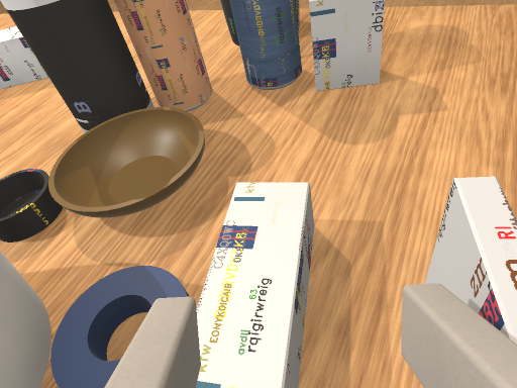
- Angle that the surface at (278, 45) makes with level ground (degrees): 90°
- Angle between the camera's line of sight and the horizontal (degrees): 44°
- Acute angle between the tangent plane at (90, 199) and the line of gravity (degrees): 56°
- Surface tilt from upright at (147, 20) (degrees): 0°
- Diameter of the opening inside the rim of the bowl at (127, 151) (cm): 10 cm
